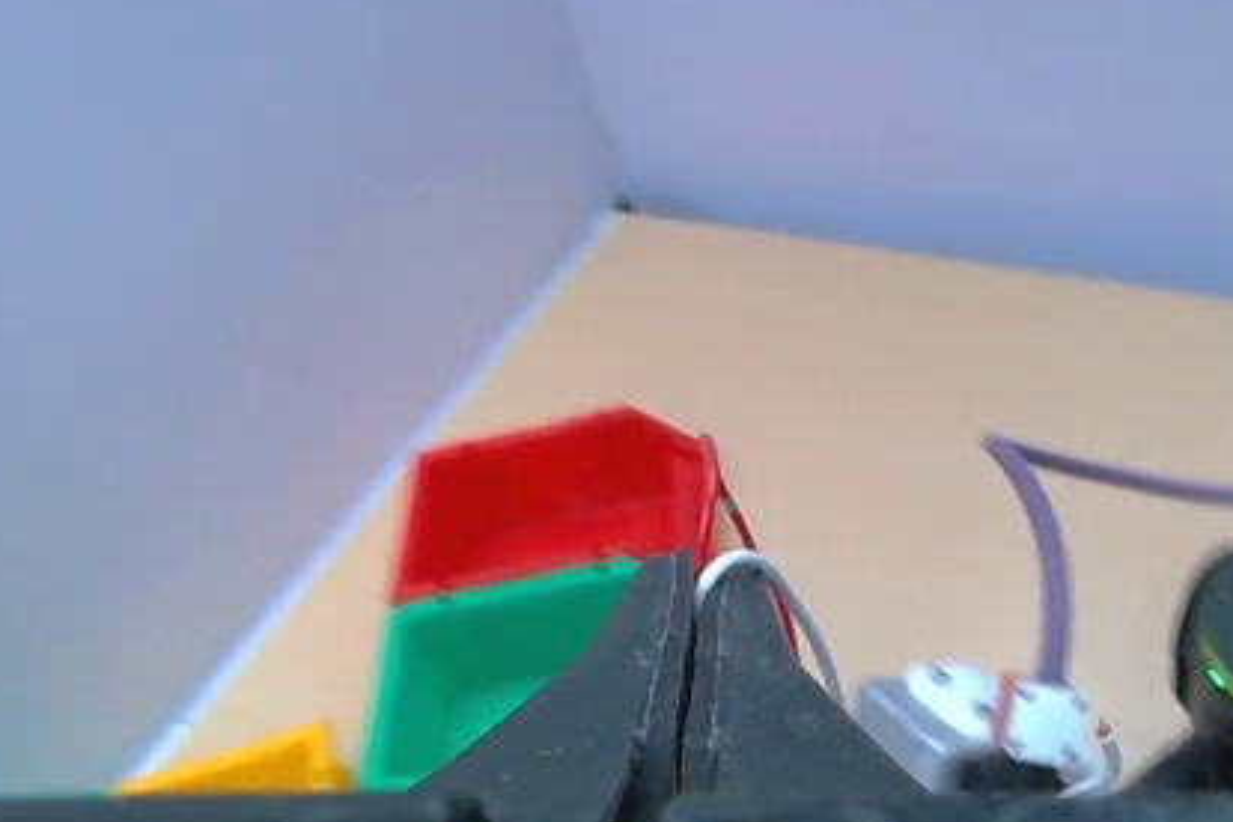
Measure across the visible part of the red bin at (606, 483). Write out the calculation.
Real size: about 18.9 cm
Edges: (405, 519), (718, 478)
Apparent size = sqrt((718 - 405)^2 + (519 - 478)^2) = 316 px
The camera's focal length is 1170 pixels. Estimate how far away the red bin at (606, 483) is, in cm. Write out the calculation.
Distance from the camera = focal length * real size / apparent size = 1170 * 18.9 / 316 = 70.0 cm
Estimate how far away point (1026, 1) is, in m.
0.726
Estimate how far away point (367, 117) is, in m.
0.749
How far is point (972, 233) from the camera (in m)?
0.874
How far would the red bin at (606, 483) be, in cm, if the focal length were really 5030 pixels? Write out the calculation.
Distance from the camera = focal length * real size / apparent size = 5030 * 18.9 / 316 = 300.8 cm
